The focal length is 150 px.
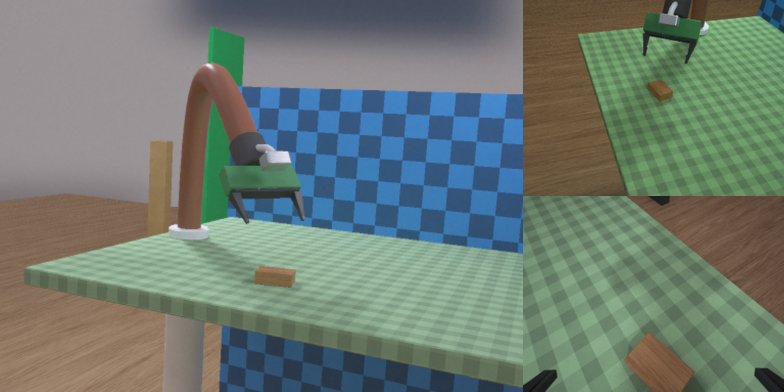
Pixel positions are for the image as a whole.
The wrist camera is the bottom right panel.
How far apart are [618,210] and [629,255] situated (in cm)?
14.5

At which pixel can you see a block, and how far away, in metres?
(658,366), 0.151 metres

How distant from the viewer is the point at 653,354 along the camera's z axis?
157 mm

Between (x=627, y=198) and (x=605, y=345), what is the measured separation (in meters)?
0.343

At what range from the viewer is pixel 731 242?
121.5 cm

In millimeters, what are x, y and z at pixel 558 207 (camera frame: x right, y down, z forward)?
(-220, -198, 346)

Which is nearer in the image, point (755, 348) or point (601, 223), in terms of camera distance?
point (755, 348)

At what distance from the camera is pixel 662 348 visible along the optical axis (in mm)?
159

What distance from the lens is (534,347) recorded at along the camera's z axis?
184 millimetres

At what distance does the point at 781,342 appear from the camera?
18.1 cm

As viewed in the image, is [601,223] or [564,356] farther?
[601,223]

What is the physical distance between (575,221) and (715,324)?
1.104ft

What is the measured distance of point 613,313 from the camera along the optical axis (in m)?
0.205

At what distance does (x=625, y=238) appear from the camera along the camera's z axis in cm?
28.6

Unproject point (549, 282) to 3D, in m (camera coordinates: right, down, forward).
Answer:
(-0.163, -0.017, 0.234)

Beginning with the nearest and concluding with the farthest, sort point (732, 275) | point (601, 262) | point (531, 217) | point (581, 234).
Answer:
point (601, 262), point (581, 234), point (531, 217), point (732, 275)

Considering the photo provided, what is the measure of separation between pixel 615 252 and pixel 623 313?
119mm

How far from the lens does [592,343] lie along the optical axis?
0.185 metres
